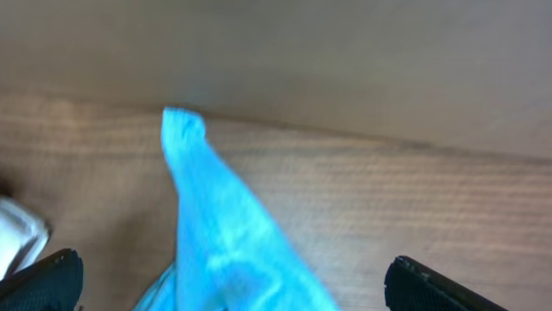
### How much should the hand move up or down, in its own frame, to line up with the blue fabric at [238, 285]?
10.4 cm down

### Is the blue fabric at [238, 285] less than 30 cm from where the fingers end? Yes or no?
yes

